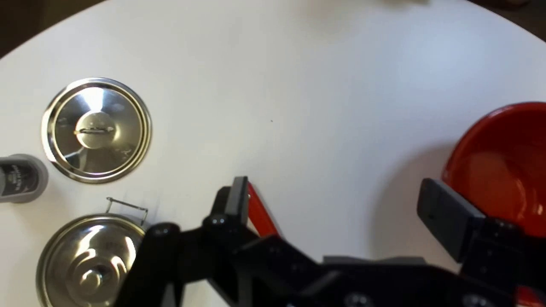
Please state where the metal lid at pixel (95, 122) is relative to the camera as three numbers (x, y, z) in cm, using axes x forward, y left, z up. 30.5, 17.4, 3.2
